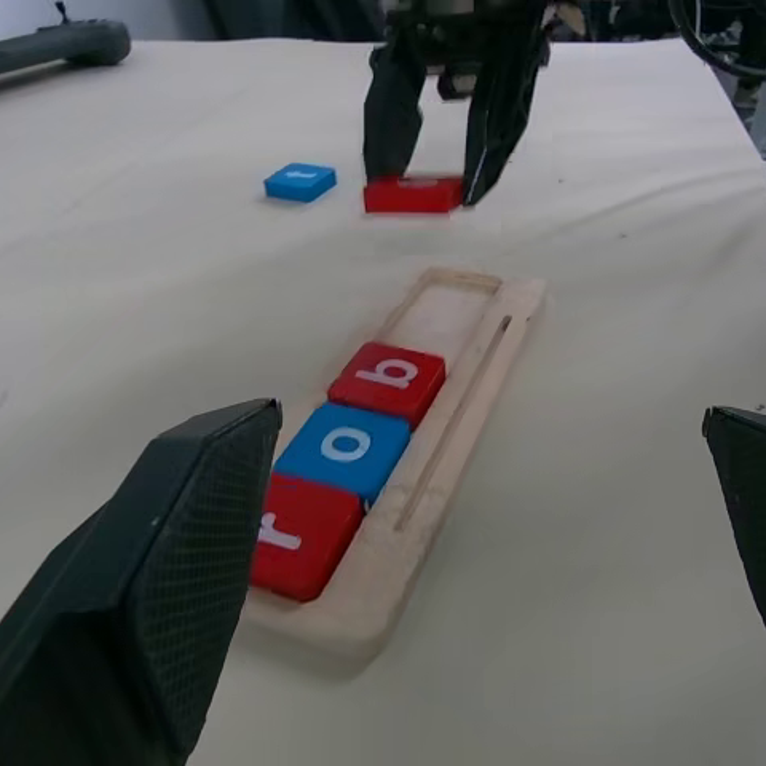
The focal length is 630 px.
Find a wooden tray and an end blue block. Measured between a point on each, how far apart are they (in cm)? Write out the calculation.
Wooden tray: at (466, 318), depth ≈ 25.9 cm
End blue block: at (299, 182), depth ≈ 36.3 cm
Gap across the image ≈ 13.1 cm
Depth gap = 36.3 − 25.9 = 10.4 cm
Straight-line distance = √(gap across the image² + depth gap²) = √(13.1² + 10.4²) = 16.7 cm
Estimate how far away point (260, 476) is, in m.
0.091
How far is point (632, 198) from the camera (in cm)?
36.1
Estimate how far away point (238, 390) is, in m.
0.230
